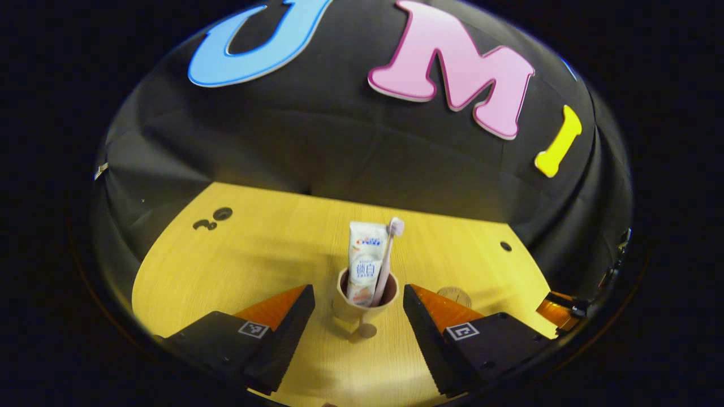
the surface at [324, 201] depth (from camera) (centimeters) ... 47
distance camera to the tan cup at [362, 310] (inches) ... 7
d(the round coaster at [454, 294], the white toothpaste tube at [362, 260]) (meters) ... 0.24
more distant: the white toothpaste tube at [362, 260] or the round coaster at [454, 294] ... round coaster
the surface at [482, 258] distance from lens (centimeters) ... 39
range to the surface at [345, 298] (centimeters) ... 17
